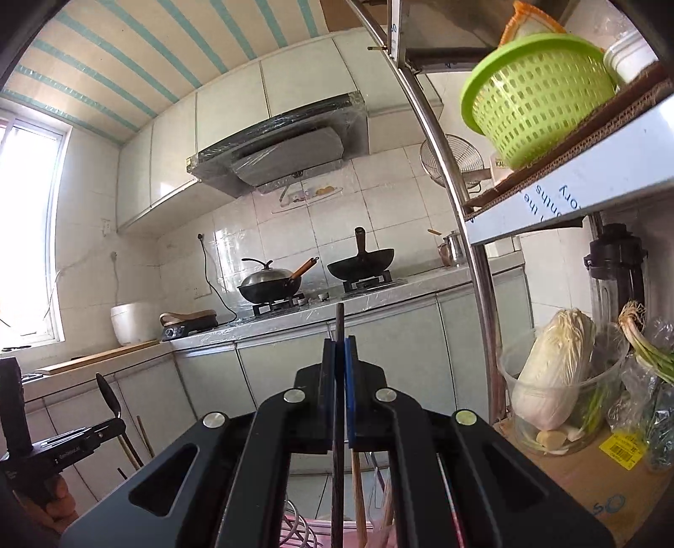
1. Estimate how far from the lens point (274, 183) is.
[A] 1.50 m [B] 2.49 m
[A]
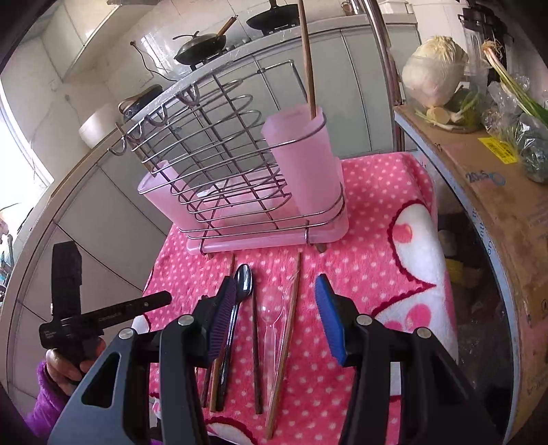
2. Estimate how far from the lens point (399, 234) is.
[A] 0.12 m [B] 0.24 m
[B]
